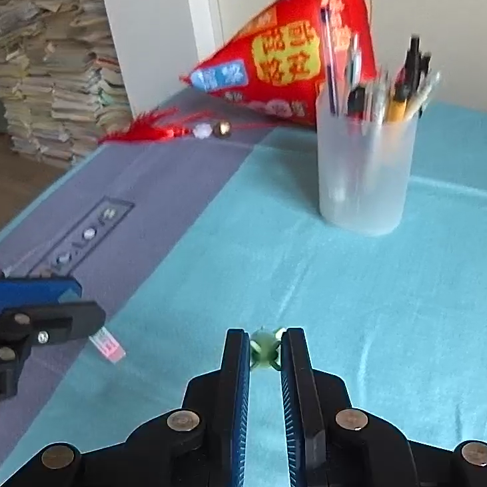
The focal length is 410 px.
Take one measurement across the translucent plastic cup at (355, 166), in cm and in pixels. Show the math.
Actual size: about 6.5 cm
Edges: (318, 161), (410, 174)
Size in pixels = sqrt((410 - 318)^2 + (174 - 161)^2) = 93 px
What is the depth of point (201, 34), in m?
0.716
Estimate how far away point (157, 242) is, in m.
0.311
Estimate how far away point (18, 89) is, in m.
1.271
